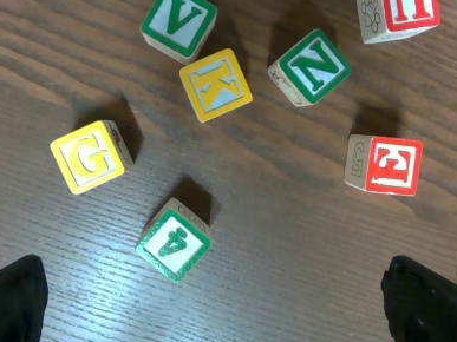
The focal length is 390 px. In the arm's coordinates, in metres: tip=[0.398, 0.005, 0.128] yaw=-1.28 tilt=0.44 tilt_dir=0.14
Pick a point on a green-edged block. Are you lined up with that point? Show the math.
Green-edged block: pixel (174, 247)
Spot straight below the gripper: (194, 194)
Gap right in the image ≈ -0.011 m
Gap up in the image ≈ -0.023 m
Image right, in the arm's axes = (cos(yaw), sin(yaw)) = (cos(-1.28), sin(-1.28)) = (0.287, -0.958)
Image up, in the arm's axes = (-sin(yaw), cos(yaw)) = (0.958, 0.287)
Move = gap right * image right + gap up * image up = -0.011 * (0.287, -0.958) + (-0.023) * (0.958, 0.287) = (-0.025, 0.004) m
New position = tip + move = (0.398, 0.005) + (-0.025, 0.004) = (0.373, 0.009) m
Distance to move = sqrt((-0.025)^2 + 0.004^2) = 0.025 m
Lined up (within 0.02 m)? 0.025 >= 0.02, so no
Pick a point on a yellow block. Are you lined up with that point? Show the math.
Yellow block: pixel (213, 78)
Spot straight below the gripper: (194, 194)
Gap right in the image ≈ 0.009 m
Gap up in the image ≈ 0.065 m
Image right, in the arm's axes = (cos(yaw), sin(yaw)) = (cos(-1.28), sin(-1.28)) = (0.287, -0.958)
Image up, in the arm's axes = (-sin(yaw), cos(yaw)) = (0.958, 0.287)
Move = gap right * image right + gap up * image up = 0.009 * (0.287, -0.958) + 0.065 * (0.958, 0.287) = (0.065, 0.010) m
New position = tip + move = (0.398, 0.005) + (0.065, 0.010) = (0.463, 0.015) m
Distance to move = sqrt(0.065^2 + 0.010^2) = 0.066 m
Lined up (within 0.02 m)? 0.066 >= 0.02, so no
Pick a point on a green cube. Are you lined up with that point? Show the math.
Green cube: pixel (181, 18)
Spot straight below the gripper: (194, 194)
Gap right in the image ≈ -0.008 m
Gap up in the image ≈ 0.095 m
Image right, in the arm's axes = (cos(yaw), sin(yaw)) = (cos(-1.28), sin(-1.28)) = (0.287, -0.958)
Image up, in the arm's axes = (-sin(yaw), cos(yaw)) = (0.958, 0.287)
Move = gap right * image right + gap up * image up = -0.008 * (0.287, -0.958) + 0.095 * (0.958, 0.287) = (0.089, 0.035) m
New position = tip + move = (0.398, 0.005) + (0.089, 0.035) = (0.487, 0.040) m
Distance to move = sqrt(0.089^2 + 0.035^2) = 0.096 m
Lined up (within 0.02 m)? 0.096 >= 0.02, so no
